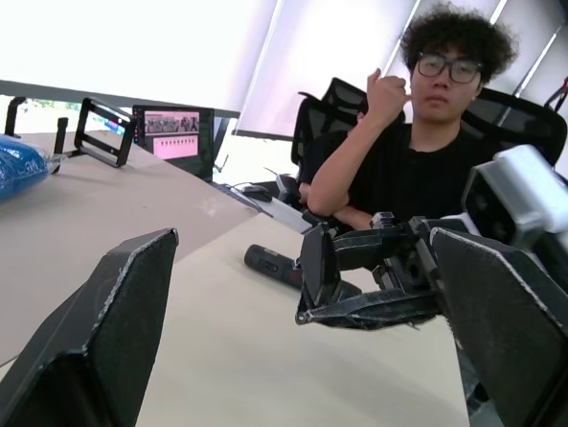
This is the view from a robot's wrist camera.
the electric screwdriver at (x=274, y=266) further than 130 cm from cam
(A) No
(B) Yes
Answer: A
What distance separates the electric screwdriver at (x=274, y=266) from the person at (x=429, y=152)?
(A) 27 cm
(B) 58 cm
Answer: B
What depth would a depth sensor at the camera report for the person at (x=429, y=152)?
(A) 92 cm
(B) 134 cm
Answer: A
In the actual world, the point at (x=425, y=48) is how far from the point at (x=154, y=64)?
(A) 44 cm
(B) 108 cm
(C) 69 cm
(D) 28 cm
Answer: C
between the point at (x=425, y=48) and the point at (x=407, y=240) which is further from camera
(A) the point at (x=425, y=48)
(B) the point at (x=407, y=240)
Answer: A
